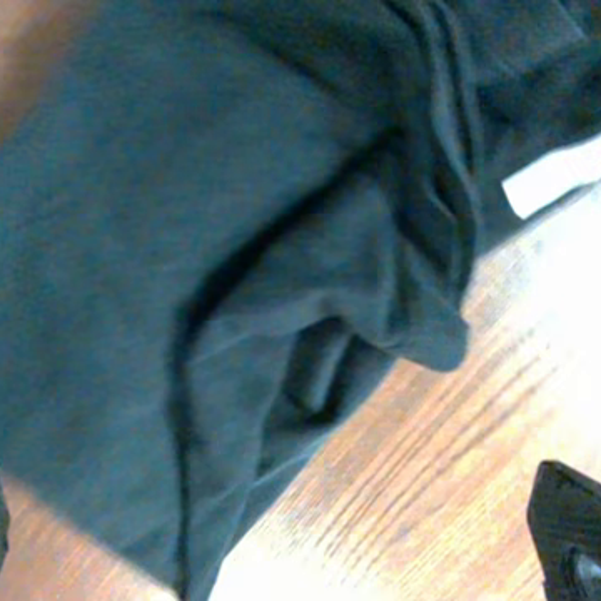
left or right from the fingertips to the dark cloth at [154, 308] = left
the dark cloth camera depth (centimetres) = 18
